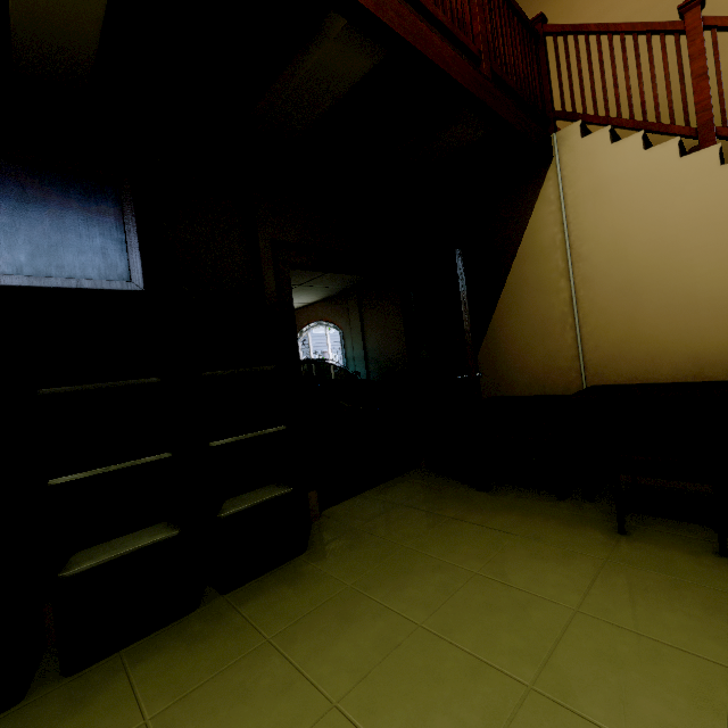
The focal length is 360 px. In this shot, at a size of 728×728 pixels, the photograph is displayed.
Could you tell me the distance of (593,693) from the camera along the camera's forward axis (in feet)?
4.12

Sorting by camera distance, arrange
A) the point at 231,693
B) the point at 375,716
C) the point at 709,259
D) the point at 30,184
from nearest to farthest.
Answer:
the point at 375,716
the point at 231,693
the point at 30,184
the point at 709,259

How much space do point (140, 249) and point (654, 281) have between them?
3621 millimetres

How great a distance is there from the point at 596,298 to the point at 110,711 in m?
3.84

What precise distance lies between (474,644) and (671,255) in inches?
114

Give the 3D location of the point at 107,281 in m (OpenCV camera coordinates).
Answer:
(-1.46, -0.47, 2.07)

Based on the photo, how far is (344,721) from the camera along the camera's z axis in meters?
1.26

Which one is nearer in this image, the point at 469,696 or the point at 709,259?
the point at 469,696

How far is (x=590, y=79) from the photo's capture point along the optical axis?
299 centimetres

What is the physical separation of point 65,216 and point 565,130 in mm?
3707

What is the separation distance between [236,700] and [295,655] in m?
0.27

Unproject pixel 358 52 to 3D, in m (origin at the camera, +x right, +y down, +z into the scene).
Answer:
(-0.03, -1.61, 1.88)

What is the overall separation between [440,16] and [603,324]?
2455 mm

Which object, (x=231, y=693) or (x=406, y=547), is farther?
(x=406, y=547)

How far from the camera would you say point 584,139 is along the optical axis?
3.00 meters

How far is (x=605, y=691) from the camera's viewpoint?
1.26m

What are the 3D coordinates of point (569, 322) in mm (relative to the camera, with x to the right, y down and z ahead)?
(1803, -365, 3197)

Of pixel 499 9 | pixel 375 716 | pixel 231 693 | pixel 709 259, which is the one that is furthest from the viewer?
pixel 499 9

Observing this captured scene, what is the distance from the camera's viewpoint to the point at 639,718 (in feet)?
3.79

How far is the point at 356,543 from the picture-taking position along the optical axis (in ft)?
8.23

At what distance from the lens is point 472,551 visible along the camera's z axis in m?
2.23

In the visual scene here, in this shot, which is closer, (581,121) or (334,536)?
(334,536)

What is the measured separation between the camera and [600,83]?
4113 millimetres
